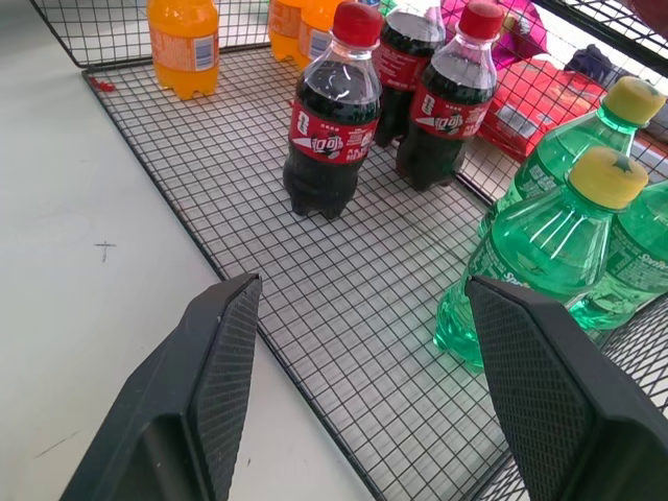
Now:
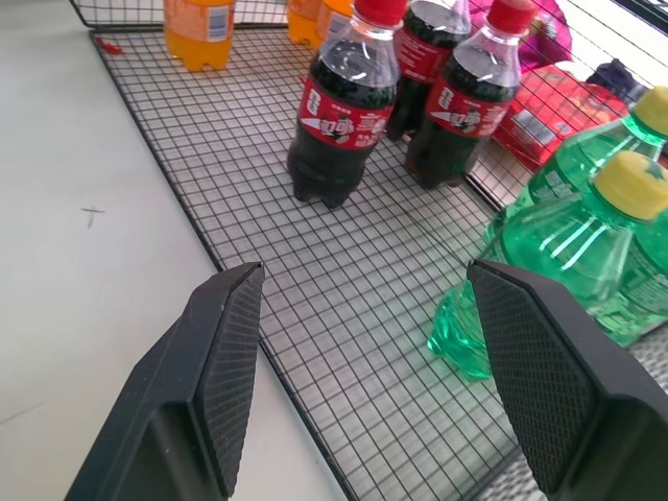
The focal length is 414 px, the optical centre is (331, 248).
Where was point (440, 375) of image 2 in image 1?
[448, 369]
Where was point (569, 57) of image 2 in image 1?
[544, 50]
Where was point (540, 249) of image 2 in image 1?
[529, 242]
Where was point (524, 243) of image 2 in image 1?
[514, 237]
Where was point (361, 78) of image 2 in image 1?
[346, 96]
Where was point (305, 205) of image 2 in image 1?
[304, 218]
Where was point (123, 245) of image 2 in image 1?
[137, 275]
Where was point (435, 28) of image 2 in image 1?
[412, 38]
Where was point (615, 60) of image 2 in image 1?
[590, 45]
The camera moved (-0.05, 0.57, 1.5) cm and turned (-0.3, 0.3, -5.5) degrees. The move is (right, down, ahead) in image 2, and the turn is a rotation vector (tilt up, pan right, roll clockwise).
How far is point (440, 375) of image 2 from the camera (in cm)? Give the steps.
Match in image 1: (448, 369)
Lens distortion: small
Without the rotation = (448, 369) rotated by (0.3, -0.3, 5.5) degrees = (433, 377)
Shift in x = 433 - 440 = -7 px, too small to triangulate
Estimated depth ≈ 27.2 cm
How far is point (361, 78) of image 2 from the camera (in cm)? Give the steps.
Match in image 1: (346, 96)
Lens distortion: small
Without the rotation = (346, 96) rotated by (0.3, -0.3, 5.5) degrees = (358, 96)
Shift in y = 96 - 78 = 18 px
Pixels from centre = 96 - 248 = -152 px
Depth = (focal length · move down - pixels from centre · move ahead) / shift = (414 · 0.57 - (-152) · 1.5) / 18 = (235.98 - (-228)) / 18 = 463.98 / 18 = 25.8 cm
